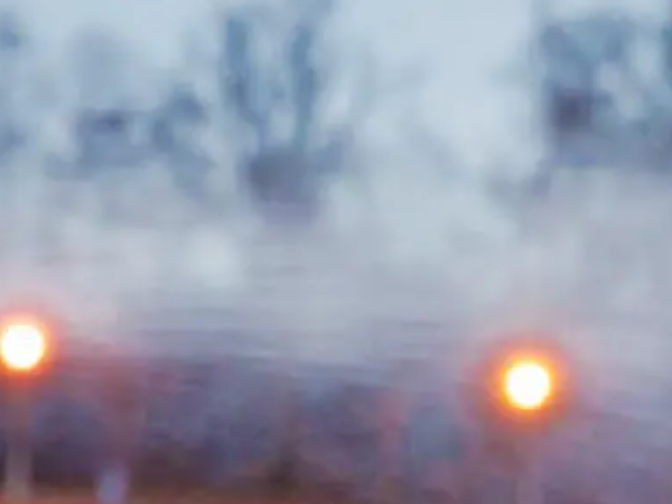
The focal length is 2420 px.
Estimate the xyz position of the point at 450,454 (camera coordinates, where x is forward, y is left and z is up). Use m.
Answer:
(20.08, -0.95, -1.66)

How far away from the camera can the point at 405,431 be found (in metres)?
20.3

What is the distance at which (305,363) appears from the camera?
20.6 metres

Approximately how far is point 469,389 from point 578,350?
1.24 metres

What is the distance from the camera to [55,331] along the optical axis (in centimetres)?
1838

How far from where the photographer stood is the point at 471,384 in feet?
65.0

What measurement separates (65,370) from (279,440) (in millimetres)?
1898

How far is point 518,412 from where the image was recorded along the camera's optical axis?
19.3m

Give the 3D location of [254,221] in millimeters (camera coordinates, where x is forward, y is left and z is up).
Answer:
(20492, 688, 259)

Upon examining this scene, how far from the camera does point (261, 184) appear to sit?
20.6 metres

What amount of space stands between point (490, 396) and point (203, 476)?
2417 millimetres

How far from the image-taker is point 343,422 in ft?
66.8

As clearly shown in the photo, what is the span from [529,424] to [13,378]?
415 cm

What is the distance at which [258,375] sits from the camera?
2086cm

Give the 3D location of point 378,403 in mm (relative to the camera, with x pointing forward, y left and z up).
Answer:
(20265, -357, -1259)

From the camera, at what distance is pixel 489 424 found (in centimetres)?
1977
